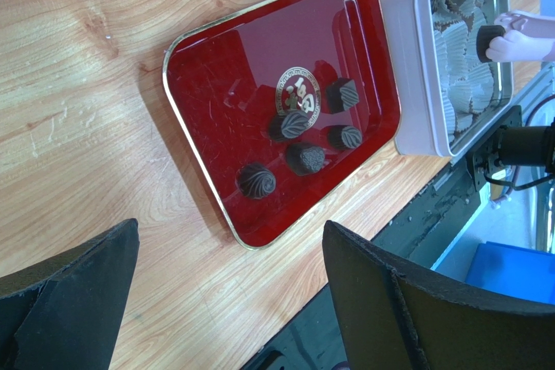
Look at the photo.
The remaining forward travel before the fingers are even with the glossy red tray @ (278,49) is 18 cm.
Compared with the fingertips, the glossy red tray @ (278,49) sits off to the side by 4 cm to the right.
